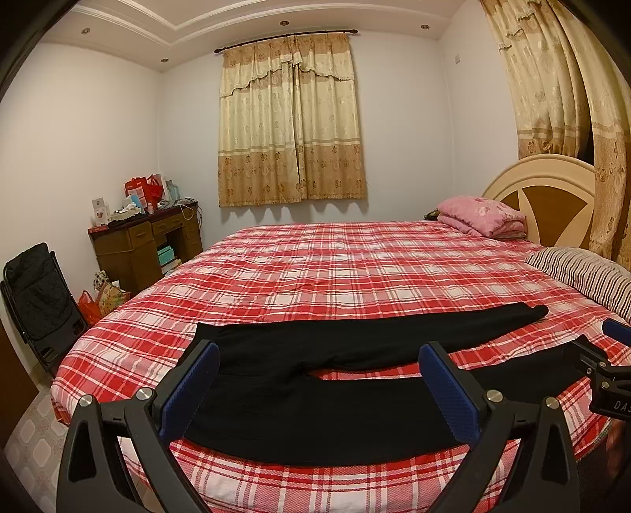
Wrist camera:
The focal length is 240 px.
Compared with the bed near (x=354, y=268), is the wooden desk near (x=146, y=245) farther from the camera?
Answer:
Yes
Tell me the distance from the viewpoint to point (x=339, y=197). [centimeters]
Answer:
229.3 cm
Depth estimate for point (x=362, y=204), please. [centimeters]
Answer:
235.8 cm
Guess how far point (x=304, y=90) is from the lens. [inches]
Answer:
75.3 in
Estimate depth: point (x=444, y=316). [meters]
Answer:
0.505 m
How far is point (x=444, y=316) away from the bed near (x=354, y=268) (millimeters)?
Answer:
372 mm
